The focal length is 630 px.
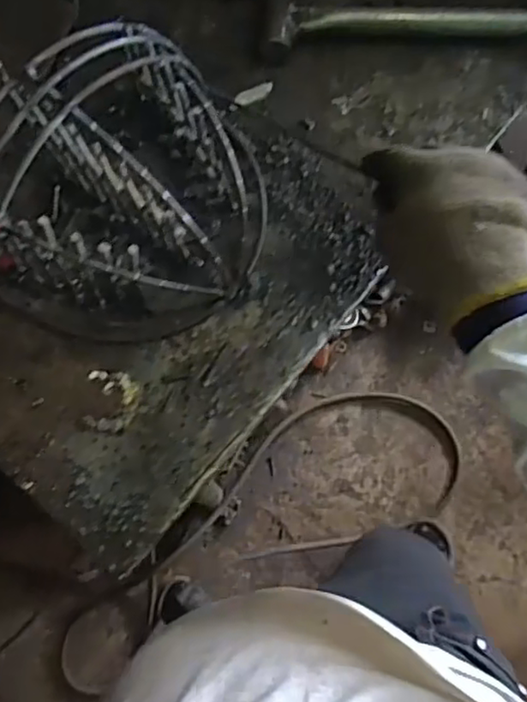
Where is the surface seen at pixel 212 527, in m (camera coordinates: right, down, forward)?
(-0.102, 0.352, 1.283)

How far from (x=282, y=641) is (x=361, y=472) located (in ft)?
3.279

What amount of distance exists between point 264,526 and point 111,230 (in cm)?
92.9

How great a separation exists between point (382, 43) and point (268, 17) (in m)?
0.102

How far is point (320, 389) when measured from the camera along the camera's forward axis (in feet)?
4.446

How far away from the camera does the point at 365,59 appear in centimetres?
54.5

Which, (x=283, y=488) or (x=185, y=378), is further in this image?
(x=283, y=488)

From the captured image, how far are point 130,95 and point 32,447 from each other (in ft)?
0.996

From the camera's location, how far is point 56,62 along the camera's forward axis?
402 mm

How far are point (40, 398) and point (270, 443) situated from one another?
2.988 ft

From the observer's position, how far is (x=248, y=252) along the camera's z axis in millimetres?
494

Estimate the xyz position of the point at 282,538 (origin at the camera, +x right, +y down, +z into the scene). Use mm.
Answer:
(37, 373, 1290)

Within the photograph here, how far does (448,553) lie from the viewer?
1.264m

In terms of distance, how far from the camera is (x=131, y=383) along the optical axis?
458mm

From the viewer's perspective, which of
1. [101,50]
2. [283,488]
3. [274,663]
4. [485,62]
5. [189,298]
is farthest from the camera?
[283,488]

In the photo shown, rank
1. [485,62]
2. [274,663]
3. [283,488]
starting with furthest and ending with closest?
[283,488] → [485,62] → [274,663]

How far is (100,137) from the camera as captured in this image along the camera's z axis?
15.50 inches

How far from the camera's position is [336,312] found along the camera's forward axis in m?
0.474

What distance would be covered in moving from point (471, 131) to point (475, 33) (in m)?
0.088

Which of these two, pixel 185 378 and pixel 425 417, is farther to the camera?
pixel 425 417

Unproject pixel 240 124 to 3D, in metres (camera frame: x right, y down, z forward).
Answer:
(-0.020, -0.192, 0.522)

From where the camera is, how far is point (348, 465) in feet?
4.338

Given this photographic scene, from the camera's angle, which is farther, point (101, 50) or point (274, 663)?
point (101, 50)
